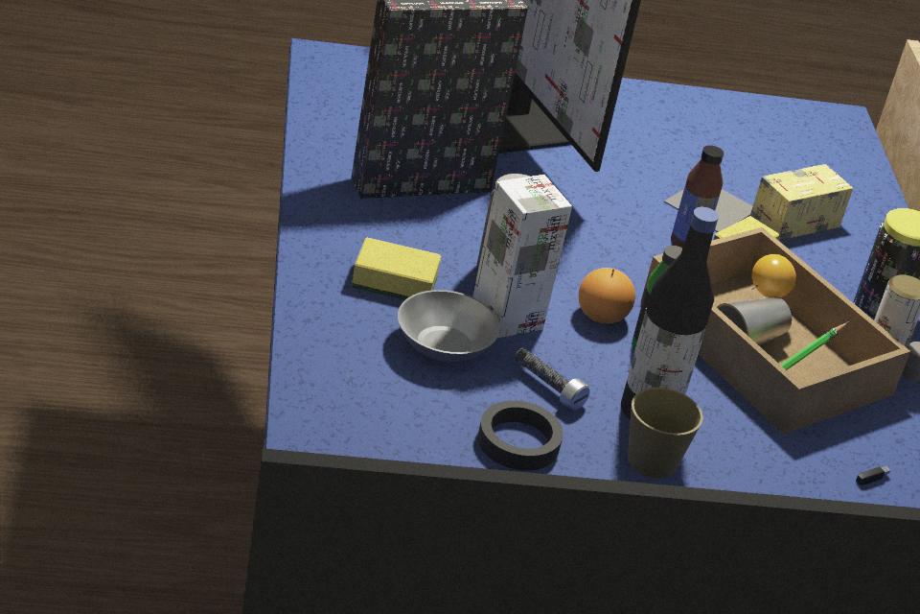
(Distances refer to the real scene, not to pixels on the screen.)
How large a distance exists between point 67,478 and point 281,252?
105.3cm

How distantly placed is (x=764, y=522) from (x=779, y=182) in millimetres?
838

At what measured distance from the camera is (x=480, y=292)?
240.5 cm

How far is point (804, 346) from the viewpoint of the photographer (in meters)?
2.477

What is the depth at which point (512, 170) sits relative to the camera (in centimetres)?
272.4

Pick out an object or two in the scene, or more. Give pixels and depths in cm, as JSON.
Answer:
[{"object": "box", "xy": [521, 252], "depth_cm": 231.0}, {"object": "plug", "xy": [872, 475], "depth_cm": 226.3}]

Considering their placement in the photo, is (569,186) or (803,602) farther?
(569,186)

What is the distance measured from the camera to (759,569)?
2006mm

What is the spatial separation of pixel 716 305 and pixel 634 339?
0.171 metres

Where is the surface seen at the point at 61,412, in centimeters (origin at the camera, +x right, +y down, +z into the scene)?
(-75.6, 19.9, 346.2)

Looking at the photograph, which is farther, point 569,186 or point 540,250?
point 569,186

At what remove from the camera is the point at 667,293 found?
218.3cm

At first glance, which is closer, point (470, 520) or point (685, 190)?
point (470, 520)

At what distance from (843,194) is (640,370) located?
61.3 centimetres

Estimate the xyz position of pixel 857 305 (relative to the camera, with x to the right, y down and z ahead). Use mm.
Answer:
(558, -2, 2560)

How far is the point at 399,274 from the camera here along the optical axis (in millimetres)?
2400

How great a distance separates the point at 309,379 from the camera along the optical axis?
7.410 ft

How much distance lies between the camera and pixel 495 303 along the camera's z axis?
237.2 centimetres
